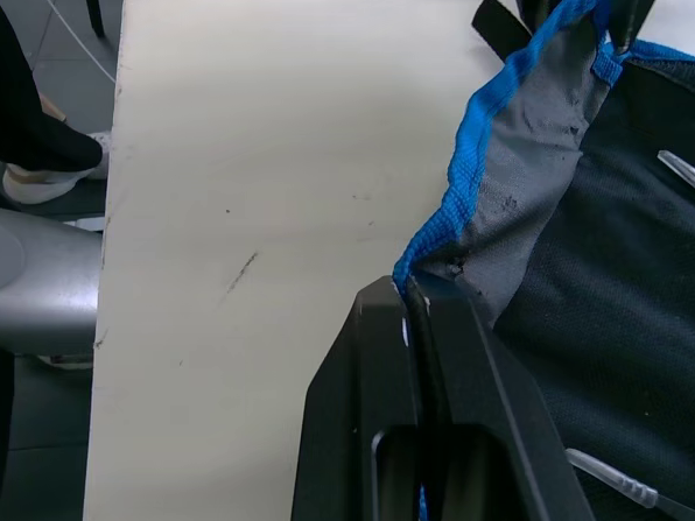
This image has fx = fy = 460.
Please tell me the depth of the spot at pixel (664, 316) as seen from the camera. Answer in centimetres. Roughly 12.9 cm
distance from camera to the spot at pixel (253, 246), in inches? Roughly 5.4 in
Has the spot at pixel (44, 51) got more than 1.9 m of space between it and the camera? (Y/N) N
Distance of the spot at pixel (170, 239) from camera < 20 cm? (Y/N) Y
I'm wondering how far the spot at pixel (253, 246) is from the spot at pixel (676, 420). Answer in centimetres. Roughly 12.5 cm
